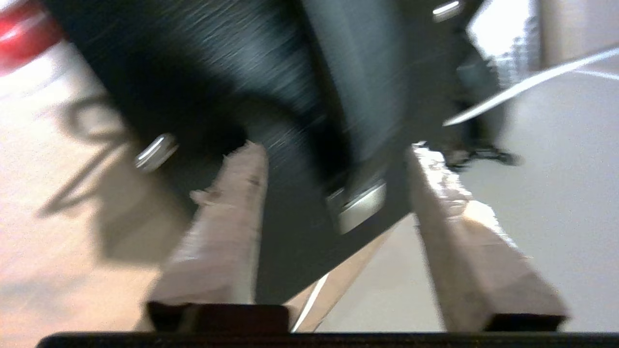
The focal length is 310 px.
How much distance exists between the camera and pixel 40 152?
21.7cm

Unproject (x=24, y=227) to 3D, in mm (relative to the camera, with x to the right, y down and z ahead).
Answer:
(-216, 40, 233)

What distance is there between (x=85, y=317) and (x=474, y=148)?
505 mm

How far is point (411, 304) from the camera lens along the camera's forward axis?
46.3 centimetres

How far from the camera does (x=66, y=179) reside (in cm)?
23.3

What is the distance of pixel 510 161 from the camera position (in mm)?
440

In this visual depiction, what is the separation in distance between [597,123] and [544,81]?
9.9 centimetres

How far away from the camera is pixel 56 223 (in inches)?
9.56

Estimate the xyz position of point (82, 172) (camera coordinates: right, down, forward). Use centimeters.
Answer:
(-17.5, -0.2, 23.6)

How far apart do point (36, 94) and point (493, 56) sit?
440 millimetres

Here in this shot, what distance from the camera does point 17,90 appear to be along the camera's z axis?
196mm

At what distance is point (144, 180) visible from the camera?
0.261 m

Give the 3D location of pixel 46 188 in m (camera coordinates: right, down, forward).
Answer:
(-0.196, 0.010, 0.228)

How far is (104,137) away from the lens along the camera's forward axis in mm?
232

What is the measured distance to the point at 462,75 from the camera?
32.3 cm
